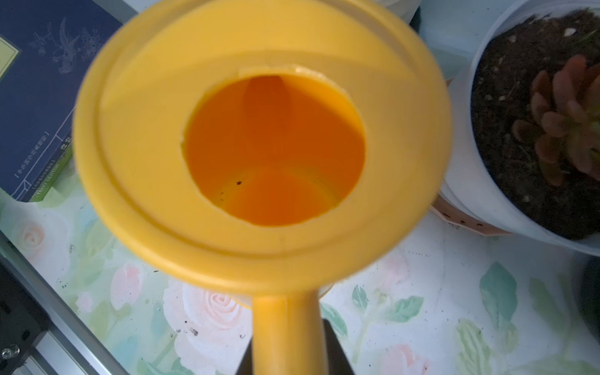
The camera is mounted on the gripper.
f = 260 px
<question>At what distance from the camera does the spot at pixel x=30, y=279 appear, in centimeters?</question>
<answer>25.7 centimeters</answer>
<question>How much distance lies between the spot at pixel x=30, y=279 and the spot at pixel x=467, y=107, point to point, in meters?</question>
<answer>0.409 meters</answer>
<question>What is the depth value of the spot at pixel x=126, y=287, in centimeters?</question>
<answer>25.1 centimeters</answer>
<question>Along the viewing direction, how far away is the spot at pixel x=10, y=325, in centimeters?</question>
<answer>24.3 centimeters</answer>
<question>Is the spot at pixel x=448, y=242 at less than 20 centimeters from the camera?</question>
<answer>no</answer>
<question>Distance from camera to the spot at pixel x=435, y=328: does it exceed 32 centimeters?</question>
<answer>no</answer>
